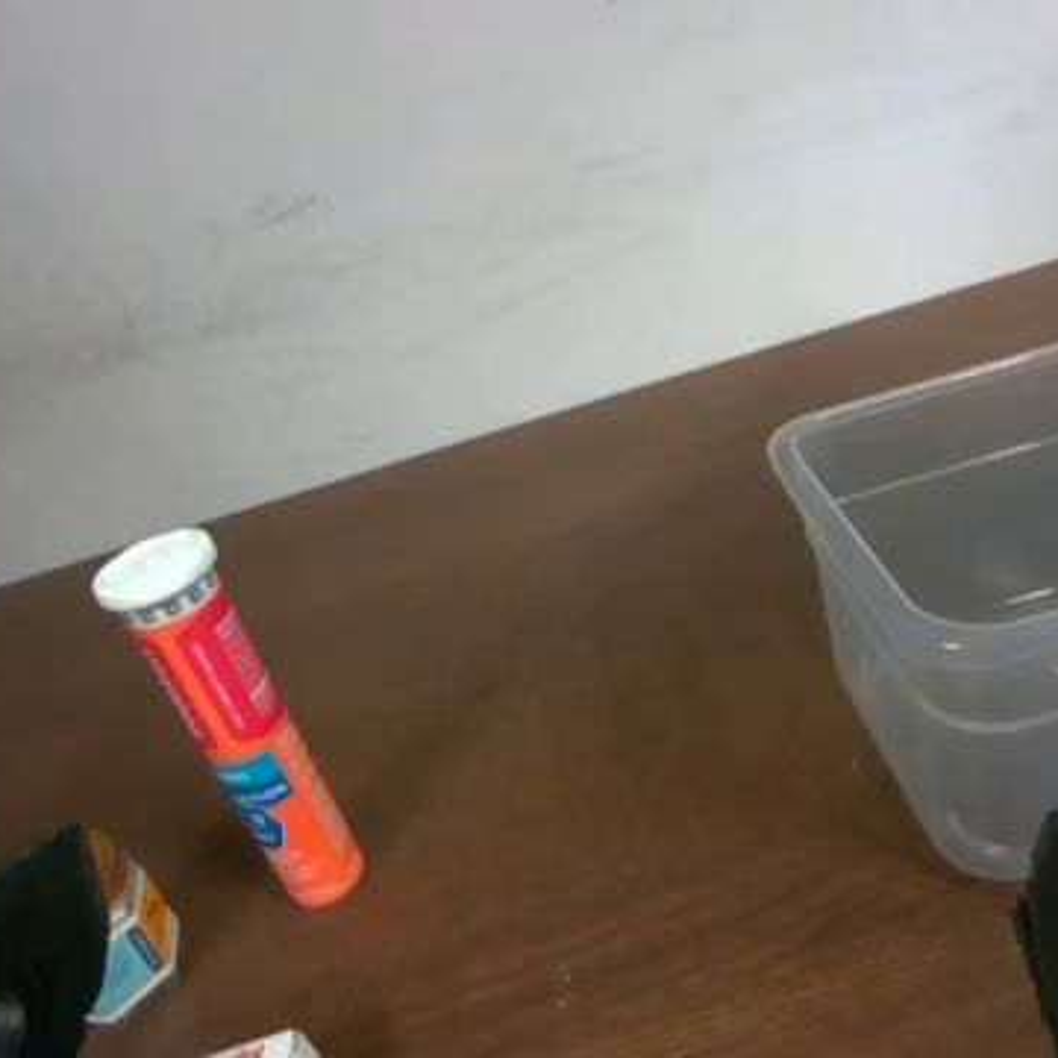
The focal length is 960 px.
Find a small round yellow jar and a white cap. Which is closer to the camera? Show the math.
Small round yellow jar: at (133, 918), depth ≈ 29.4 cm
White cap: at (157, 571), depth ≈ 26.1 cm
Depths: 26.1 < 29.4
Closer: white cap
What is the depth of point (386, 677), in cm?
43.0
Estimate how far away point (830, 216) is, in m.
0.608
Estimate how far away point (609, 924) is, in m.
0.290
